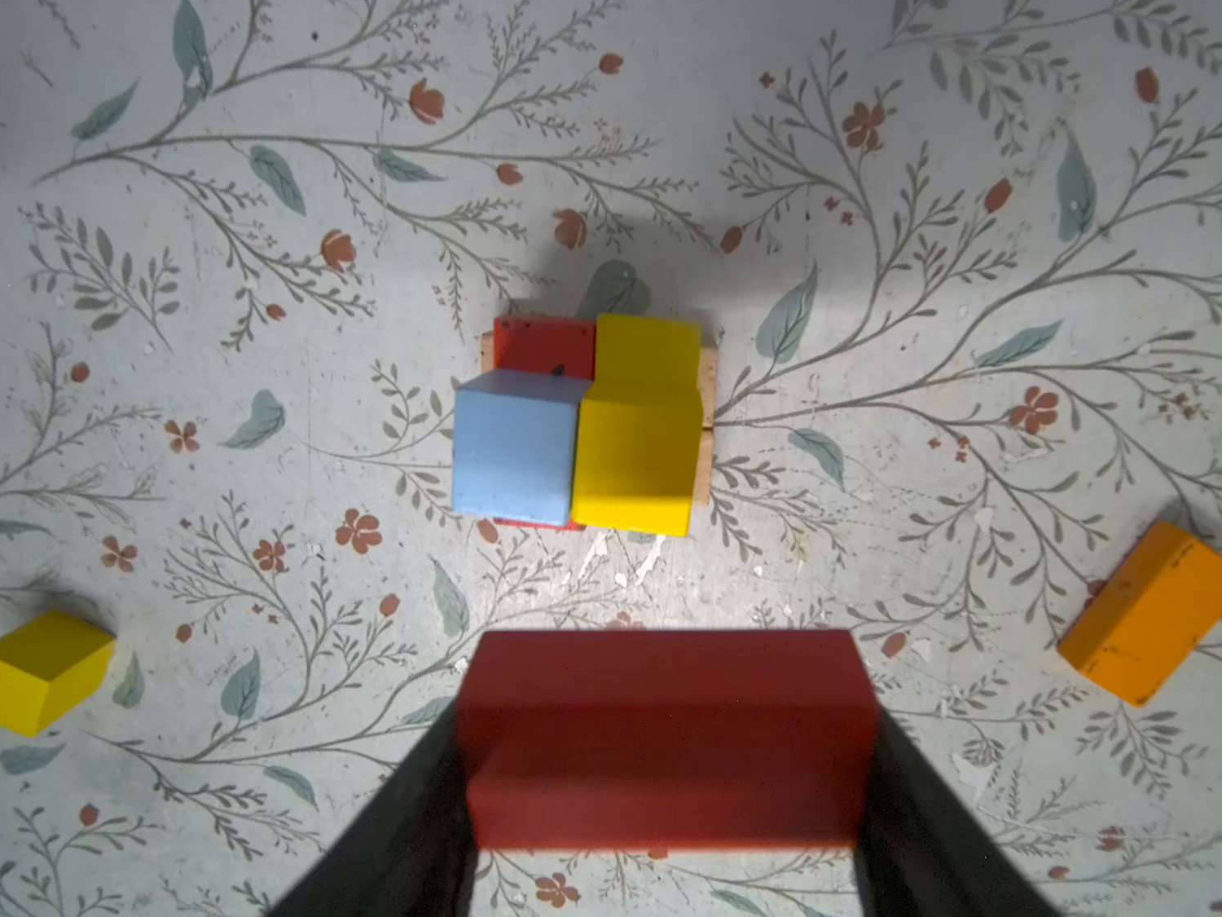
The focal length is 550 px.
**length the yellow wooden block @ (1173, 588) please**
5.7cm

**Estimate how far from the lens the yellow wooden block @ (1173, 588) is.**
18.6cm

